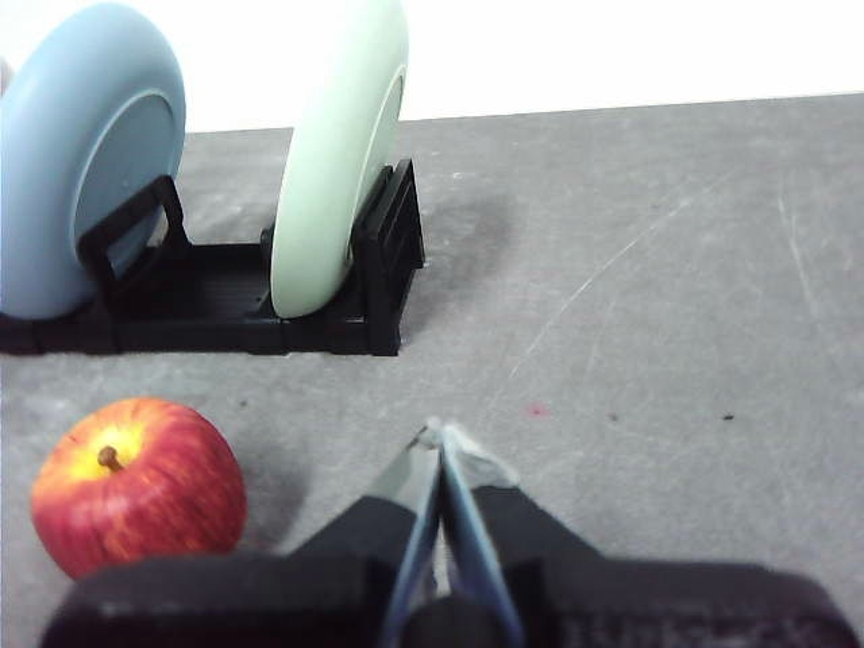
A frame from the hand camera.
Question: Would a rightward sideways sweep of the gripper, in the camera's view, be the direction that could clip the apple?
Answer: No

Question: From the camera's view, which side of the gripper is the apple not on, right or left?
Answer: Right

